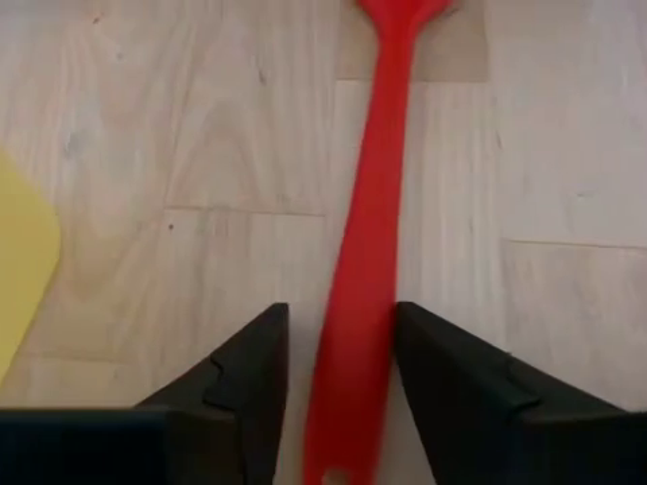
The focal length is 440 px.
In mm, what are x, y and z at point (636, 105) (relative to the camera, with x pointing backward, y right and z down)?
(-133, 92, -40)

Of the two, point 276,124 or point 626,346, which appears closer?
point 626,346

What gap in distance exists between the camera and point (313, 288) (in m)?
0.113

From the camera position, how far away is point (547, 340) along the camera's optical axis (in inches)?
4.30

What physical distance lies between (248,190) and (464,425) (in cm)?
8.0

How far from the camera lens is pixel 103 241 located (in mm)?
117

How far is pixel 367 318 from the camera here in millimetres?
108

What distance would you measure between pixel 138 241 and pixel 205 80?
0.056 metres

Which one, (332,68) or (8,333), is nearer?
(8,333)

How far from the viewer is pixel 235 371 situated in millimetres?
69

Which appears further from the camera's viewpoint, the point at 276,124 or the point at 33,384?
the point at 276,124

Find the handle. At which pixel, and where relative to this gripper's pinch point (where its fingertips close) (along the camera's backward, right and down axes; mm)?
(371,243), offset (-5, 8, -19)

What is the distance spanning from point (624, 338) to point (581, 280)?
16 millimetres

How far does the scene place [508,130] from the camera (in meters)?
0.130

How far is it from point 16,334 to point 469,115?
13.8 centimetres

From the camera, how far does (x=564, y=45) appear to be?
0.463 ft

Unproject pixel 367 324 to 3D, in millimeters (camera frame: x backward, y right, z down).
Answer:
(-107, 10, 20)

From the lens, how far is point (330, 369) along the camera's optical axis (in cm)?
10.4
